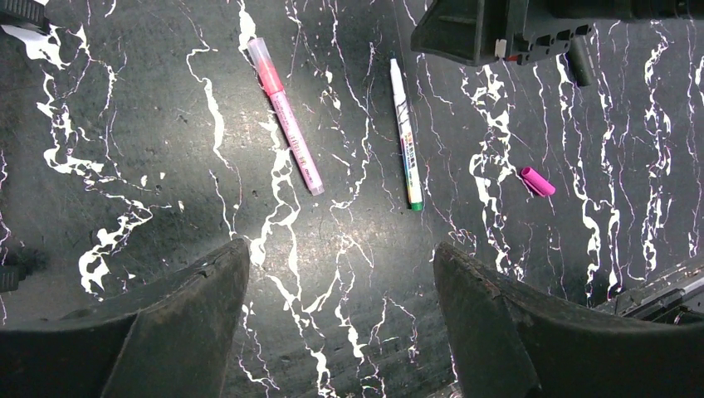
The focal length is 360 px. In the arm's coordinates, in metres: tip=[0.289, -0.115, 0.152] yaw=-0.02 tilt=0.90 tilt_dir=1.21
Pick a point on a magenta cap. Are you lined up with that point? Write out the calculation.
Magenta cap: at (539, 184)
Going straight down, the gripper lands at: (273, 217)
Offset right in the picture ~ 0.269 m
Offset up in the picture ~ 0.025 m
Picture right, in the arm's axes = (cos(yaw), sin(yaw)) = (cos(-0.02), sin(-0.02)) = (1.000, -0.020)
Picture up, in the arm's axes = (-sin(yaw), cos(yaw)) = (0.020, 1.000)
Move = offset right * picture right + offset up * picture up = 0.269 * (1.000, -0.020) + 0.025 * (0.020, 1.000) = (0.270, 0.020) m
Goal = tip + move = (0.289, -0.115) + (0.270, 0.020) = (0.559, -0.095) m
Distance to move = sqrt(0.270**2 + 0.020**2) = 0.271 m
Lined up (within 0.02 m)? 0.271 >= 0.02, so no
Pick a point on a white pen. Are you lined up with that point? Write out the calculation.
White pen: at (397, 80)
Going straight down, the gripper lands at: (273, 217)
Offset right in the picture ~ 0.102 m
Offset up in the picture ~ 0.111 m
Picture right, in the arm's axes = (cos(yaw), sin(yaw)) = (cos(-0.02), sin(-0.02)) = (1.000, -0.020)
Picture up, in the arm's axes = (-sin(yaw), cos(yaw)) = (0.020, 1.000)
Move = offset right * picture right + offset up * picture up = 0.102 * (1.000, -0.020) + 0.111 * (0.020, 1.000) = (0.104, 0.109) m
Goal = tip + move = (0.289, -0.115) + (0.104, 0.109) = (0.393, -0.006) m
Distance to move = sqrt(0.104**2 + 0.109**2) = 0.151 m
Lined up (within 0.02 m)? 0.151 >= 0.02, so no
